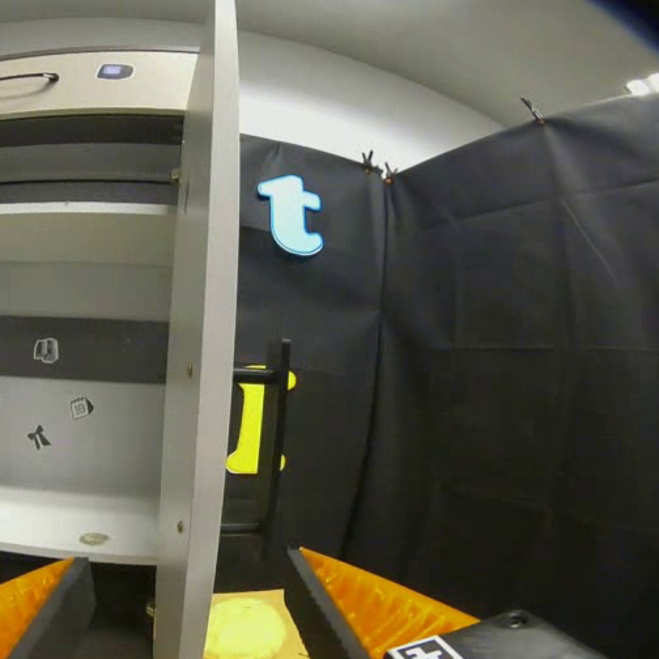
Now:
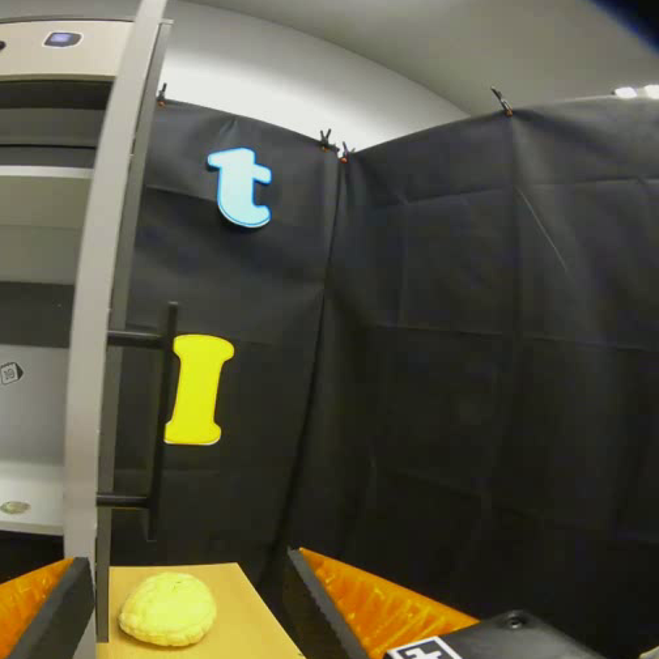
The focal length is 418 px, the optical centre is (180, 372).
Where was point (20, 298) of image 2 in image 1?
[88, 335]
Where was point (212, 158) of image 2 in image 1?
[262, 187]
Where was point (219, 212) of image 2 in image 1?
[273, 242]
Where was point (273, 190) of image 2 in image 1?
[323, 216]
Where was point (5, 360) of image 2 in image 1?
[75, 395]
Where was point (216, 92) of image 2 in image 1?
[259, 119]
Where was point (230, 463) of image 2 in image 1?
[295, 490]
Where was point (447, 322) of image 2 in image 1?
[503, 339]
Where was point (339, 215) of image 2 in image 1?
[389, 237]
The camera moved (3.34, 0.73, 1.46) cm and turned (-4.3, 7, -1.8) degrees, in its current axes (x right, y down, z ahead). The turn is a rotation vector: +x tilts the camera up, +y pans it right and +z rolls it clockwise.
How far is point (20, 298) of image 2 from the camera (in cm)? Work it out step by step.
In image 1: (88, 335)
Lens distortion: too large to triangulate
Depth by eye ≈ 69.6 cm
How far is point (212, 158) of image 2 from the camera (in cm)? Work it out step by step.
In image 1: (262, 187)
Lens distortion: too large to triangulate
Depth by eye ≈ 96.6 cm
